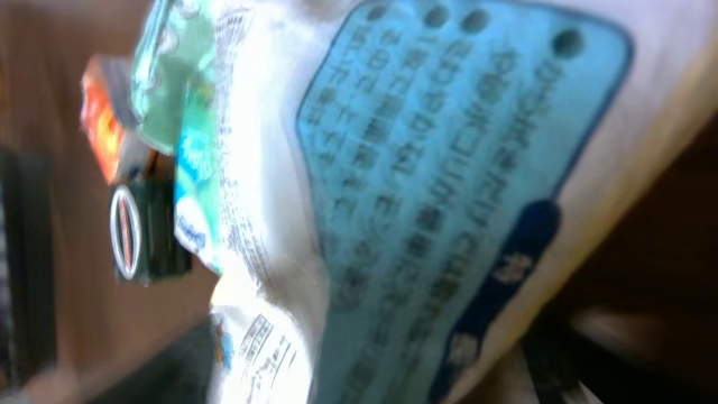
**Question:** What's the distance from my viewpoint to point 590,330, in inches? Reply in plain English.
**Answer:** Point 590,330 sits 3.3 inches from the camera.

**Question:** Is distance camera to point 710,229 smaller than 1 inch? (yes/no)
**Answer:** no

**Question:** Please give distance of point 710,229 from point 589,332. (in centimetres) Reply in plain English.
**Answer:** Between point 710,229 and point 589,332, the distance is 3.2 centimetres.

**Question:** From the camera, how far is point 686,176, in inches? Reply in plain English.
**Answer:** Looking through the camera, point 686,176 is about 2.8 inches away.

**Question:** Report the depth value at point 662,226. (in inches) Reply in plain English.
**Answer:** The depth of point 662,226 is 3.0 inches.

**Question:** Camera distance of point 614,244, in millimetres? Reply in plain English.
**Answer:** Along the camera's viewing axis, point 614,244 is 81 millimetres out.

